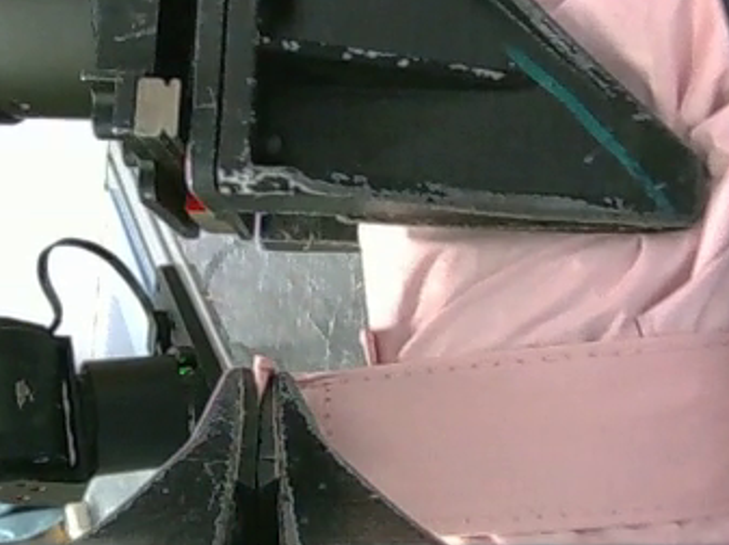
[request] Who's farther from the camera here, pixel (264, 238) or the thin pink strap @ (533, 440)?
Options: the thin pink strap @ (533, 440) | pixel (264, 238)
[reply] pixel (264, 238)
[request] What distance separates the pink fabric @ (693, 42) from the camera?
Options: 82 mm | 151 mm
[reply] 151 mm
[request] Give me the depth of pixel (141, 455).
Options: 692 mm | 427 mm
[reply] 427 mm
